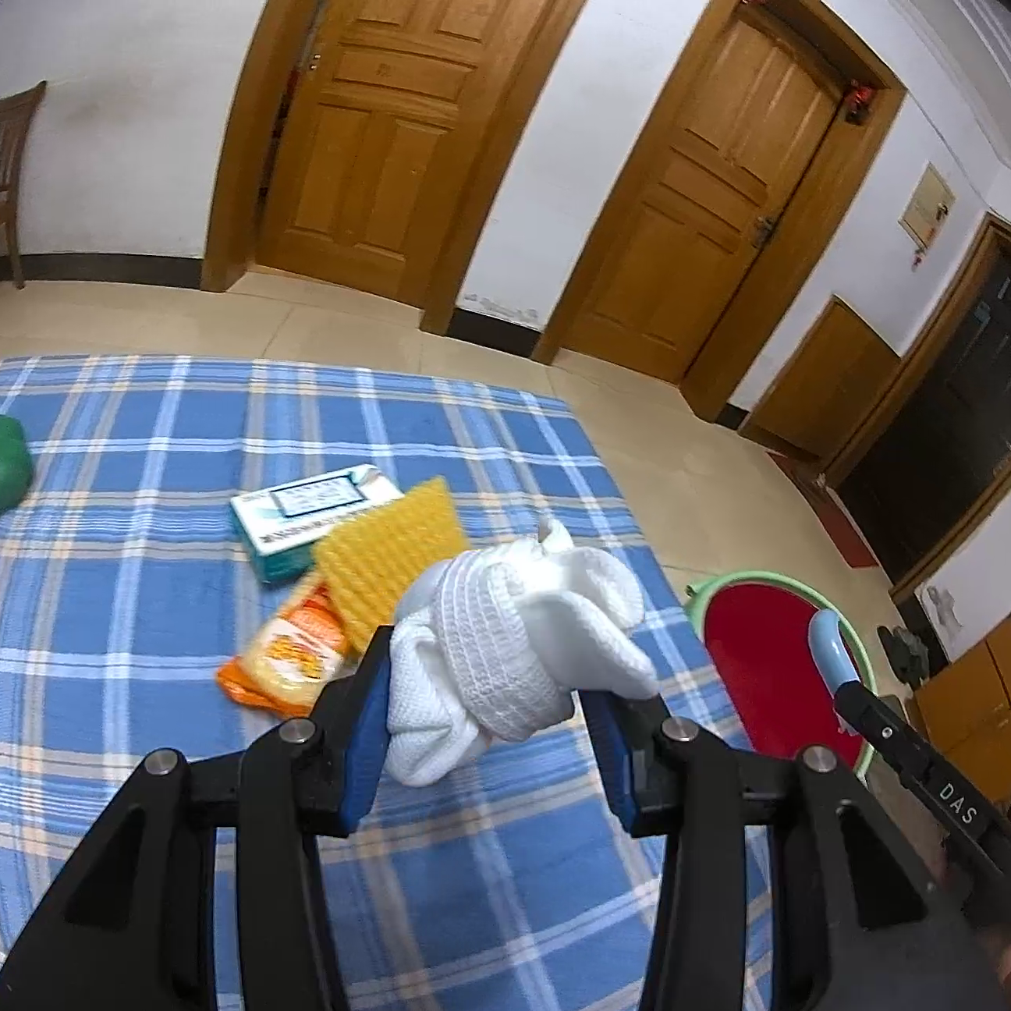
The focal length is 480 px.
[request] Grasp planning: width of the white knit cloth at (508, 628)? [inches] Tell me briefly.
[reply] 2 inches
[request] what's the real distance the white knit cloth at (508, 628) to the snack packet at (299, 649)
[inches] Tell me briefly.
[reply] approx 5 inches
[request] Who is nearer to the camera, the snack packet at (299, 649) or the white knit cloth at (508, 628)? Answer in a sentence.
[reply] The white knit cloth is nearer the lens.
